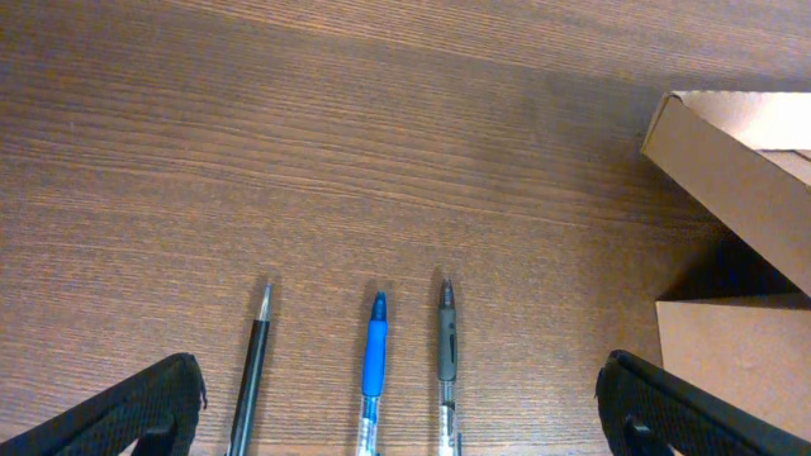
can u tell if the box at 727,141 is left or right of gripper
Confirmed: right.
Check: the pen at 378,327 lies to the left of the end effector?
Yes
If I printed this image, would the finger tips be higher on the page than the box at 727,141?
No.
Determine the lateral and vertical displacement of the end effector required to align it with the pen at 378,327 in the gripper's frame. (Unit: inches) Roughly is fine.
Move the gripper 1in left and 3in down.
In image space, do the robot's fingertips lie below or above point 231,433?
In the photo, the robot's fingertips are above point 231,433.
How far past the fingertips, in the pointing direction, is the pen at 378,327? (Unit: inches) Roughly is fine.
Around 4in forward.
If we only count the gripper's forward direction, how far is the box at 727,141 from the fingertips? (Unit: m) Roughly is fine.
0.14m along the approach axis.
